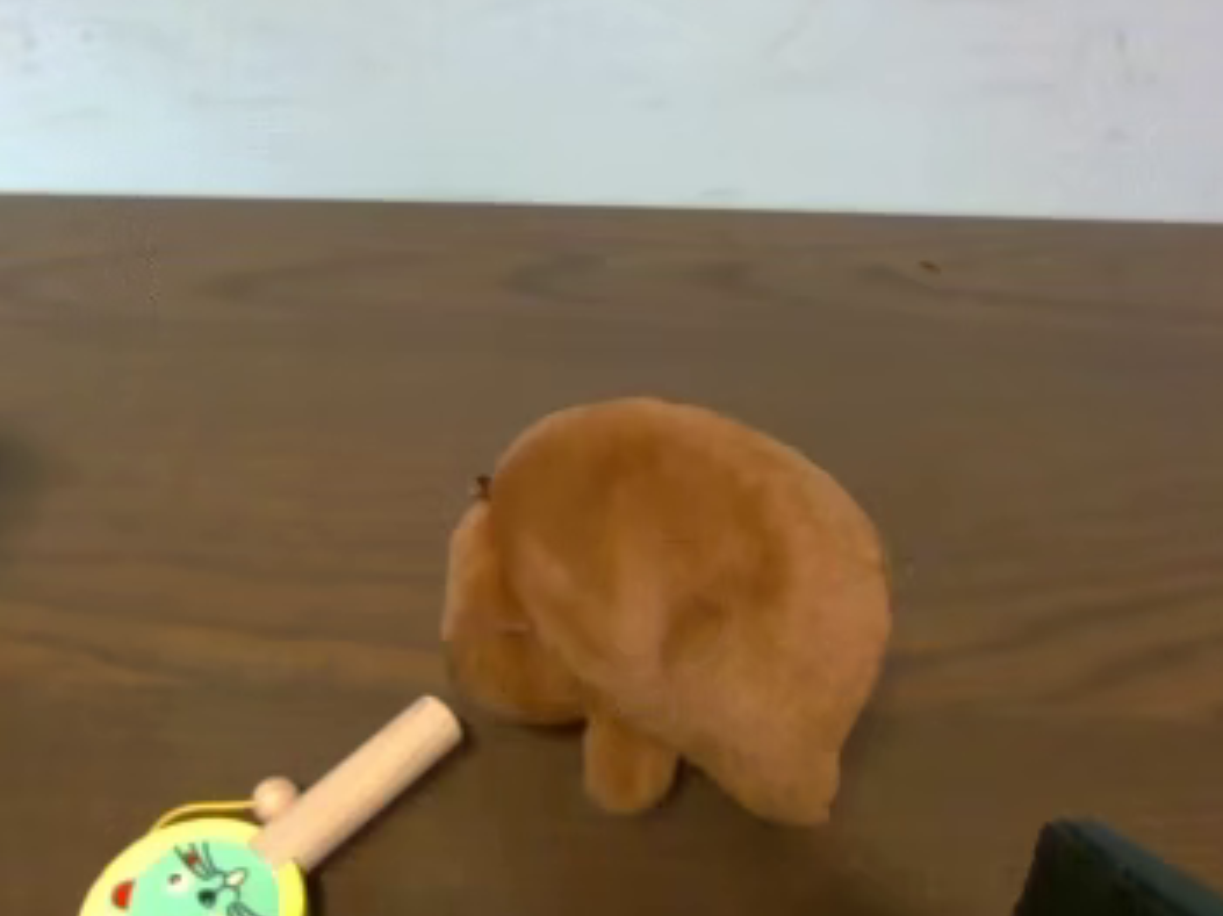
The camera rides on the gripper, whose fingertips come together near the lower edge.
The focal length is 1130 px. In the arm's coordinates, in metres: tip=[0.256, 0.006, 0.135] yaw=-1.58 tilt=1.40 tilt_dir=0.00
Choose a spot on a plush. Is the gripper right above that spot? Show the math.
Plush: at (670, 590)
Where the gripper would land: below the picture
Offset right in the picture: about 0.036 m
Offset up in the picture: about 0.131 m
Picture right, in the arm's axes = (cos(yaw), sin(yaw)) = (cos(-1.58), sin(-1.58)) = (-0.009, -1.000)
Picture up, in the arm's axes = (-sin(yaw), cos(yaw)) = (1.000, -0.009)
Move = offset right * picture right + offset up * picture up = 0.036 * (-0.009, -1.000) + 0.131 * (1.000, -0.009) = (0.131, -0.037) m
Goal = tip + move = (0.256, 0.006) + (0.131, -0.037) = (0.387, -0.031) m
Distance to move = sqrt(0.131^2 + (-0.037)^2) = 0.136 m
Lined up (within 0.02 m)? 0.136 >= 0.02, so no
